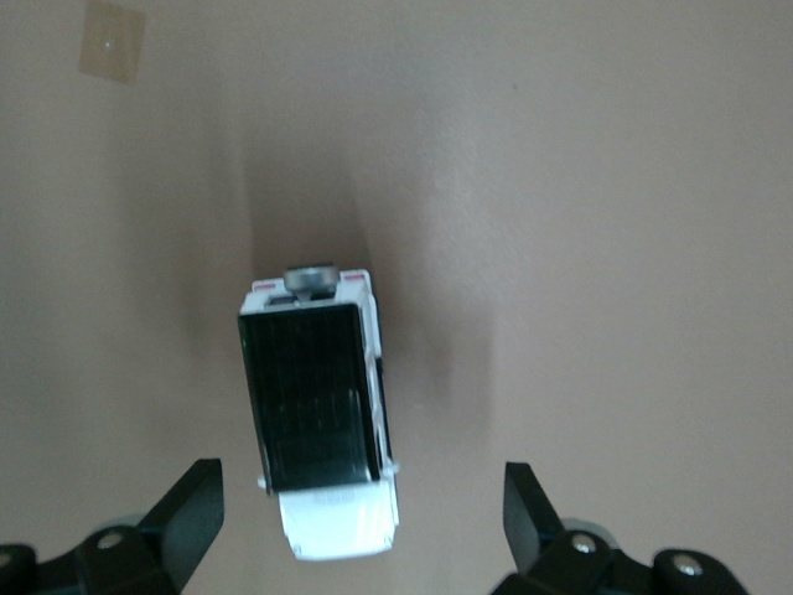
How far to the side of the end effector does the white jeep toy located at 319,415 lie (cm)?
1.9 cm to the left, approximately.
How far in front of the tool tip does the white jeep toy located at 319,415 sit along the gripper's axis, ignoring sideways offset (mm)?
The white jeep toy located at 319,415 is 15 mm ahead.
